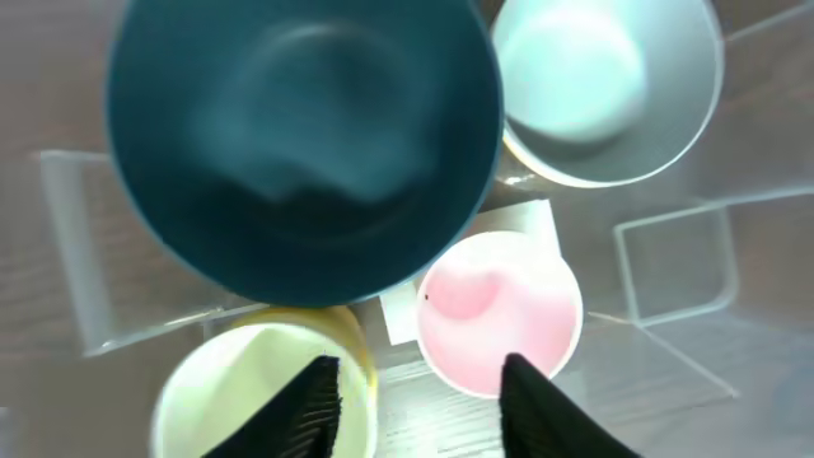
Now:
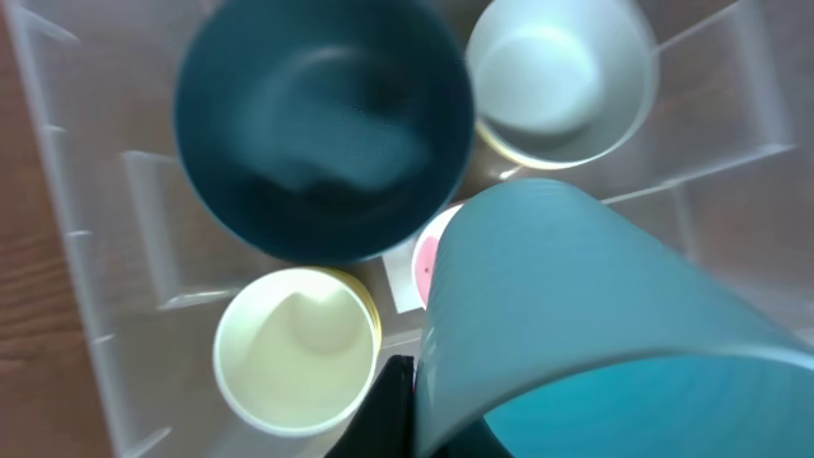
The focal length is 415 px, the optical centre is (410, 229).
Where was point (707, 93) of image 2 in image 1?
[763, 99]
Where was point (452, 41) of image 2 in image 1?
[478, 23]
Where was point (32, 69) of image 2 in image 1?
out of view
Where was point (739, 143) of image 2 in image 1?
[795, 159]
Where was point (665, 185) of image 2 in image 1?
[707, 205]
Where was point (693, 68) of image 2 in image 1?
[749, 68]
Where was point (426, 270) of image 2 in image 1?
[427, 296]
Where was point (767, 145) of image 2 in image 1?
out of view
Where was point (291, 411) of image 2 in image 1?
out of view
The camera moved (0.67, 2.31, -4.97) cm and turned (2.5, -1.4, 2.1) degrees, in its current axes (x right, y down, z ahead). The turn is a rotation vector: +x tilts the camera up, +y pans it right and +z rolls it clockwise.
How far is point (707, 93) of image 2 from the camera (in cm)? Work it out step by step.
Match in image 1: (763, 99)
Lens distortion: small
Corrected for the turn = (763, 99) rotated by (-2.5, 1.4, -2.1) degrees = (771, 103)
Disparity in x = 771 − 707 = 64 px
Pixels from centre = 771 − 410 = 361 px
Depth = (focal length × move right − pixels from centre × move ahead) / disparity = (415 × 0.67 − 361 × (-4.97)) / 64 = (278.05 − (-1794.17)) / 64 = 2072.22 / 64 = 32.4 cm
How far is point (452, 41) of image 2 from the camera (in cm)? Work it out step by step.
Match in image 1: (478, 23)
Lens distortion: small
Corrected for the turn = (478, 23) rotated by (-2.5, 1.4, -2.1) degrees = (480, 42)
Disparity in x = 480 − 452 = 28 px
Pixels from centre = 480 − 410 = 70 px
Depth = (focal length × move right − pixels from centre × move ahead) / disparity = (415 × 0.67 − 70 × (-4.97)) / 28 = (278.05 − (-347.9)) / 28 = 625.95 / 28 = 22.4 cm
